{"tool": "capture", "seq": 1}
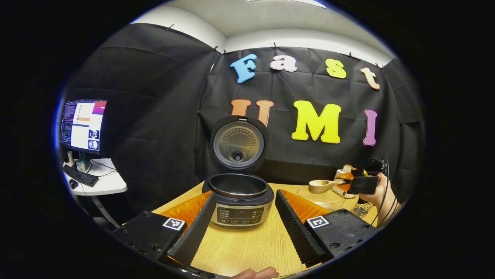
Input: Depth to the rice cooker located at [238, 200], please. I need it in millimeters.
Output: ~262mm.
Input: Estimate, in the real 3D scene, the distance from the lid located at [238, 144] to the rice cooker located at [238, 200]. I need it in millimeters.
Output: ~226mm.
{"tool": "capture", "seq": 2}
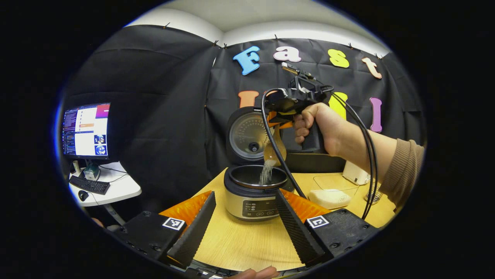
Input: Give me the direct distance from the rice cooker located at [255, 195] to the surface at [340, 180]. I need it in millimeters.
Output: ~618mm.
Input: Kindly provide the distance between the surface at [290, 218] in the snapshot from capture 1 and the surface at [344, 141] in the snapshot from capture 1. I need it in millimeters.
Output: ~772mm.
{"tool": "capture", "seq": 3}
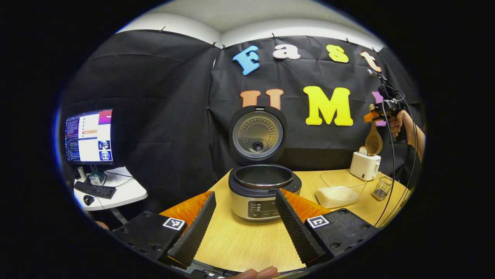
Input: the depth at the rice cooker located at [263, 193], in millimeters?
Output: ~254mm.
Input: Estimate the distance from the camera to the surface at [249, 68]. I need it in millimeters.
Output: ~810mm.
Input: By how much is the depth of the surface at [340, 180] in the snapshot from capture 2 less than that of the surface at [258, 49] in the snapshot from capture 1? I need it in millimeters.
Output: 286mm.
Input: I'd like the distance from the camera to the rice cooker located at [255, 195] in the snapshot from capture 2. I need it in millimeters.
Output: ~253mm.
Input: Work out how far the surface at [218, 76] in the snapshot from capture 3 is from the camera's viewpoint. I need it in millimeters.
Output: ~889mm.
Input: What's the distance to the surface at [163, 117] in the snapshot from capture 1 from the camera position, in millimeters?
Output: ~671mm.
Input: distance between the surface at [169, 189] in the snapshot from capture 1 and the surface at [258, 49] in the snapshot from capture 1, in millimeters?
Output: ~1518mm.
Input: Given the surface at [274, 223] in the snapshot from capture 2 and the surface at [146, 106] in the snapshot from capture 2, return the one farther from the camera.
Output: The surface at [146, 106] in the snapshot from capture 2.
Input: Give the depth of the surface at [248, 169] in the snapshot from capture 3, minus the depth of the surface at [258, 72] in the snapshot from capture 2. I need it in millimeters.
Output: -402mm.
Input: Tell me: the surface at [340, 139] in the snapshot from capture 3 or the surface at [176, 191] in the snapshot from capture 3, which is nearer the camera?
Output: The surface at [340, 139] in the snapshot from capture 3.
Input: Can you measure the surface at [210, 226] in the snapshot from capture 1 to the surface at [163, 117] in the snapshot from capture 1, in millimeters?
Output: ~769mm.
